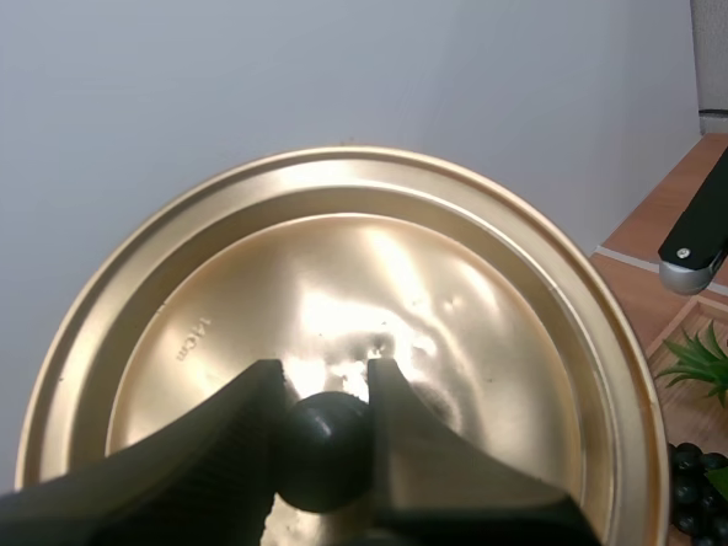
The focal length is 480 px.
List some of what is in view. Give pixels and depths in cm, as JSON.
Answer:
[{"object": "knob", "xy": [326, 448], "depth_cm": 11.2}]

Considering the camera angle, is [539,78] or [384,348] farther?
[539,78]

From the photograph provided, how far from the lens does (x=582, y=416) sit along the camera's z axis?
5.31 inches

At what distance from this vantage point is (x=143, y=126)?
31.3 centimetres

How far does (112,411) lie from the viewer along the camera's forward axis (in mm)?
153

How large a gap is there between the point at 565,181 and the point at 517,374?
1.631 feet

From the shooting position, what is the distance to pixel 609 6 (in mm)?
510

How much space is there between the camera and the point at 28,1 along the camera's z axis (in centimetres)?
26.0

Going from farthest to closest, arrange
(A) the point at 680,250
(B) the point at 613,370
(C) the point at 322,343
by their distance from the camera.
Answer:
(A) the point at 680,250 > (C) the point at 322,343 > (B) the point at 613,370

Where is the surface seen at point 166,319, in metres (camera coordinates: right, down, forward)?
(-0.064, 0.015, 0.158)

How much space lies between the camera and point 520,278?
144 millimetres

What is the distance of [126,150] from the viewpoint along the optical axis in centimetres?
31.3

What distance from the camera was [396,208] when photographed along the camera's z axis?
155 millimetres

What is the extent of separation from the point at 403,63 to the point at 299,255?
0.997 ft

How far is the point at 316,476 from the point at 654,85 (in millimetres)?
689

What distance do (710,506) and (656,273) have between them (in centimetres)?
30.1

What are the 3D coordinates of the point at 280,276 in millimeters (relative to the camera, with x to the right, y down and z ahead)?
(-27, 1, 157)

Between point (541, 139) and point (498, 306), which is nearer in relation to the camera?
point (498, 306)
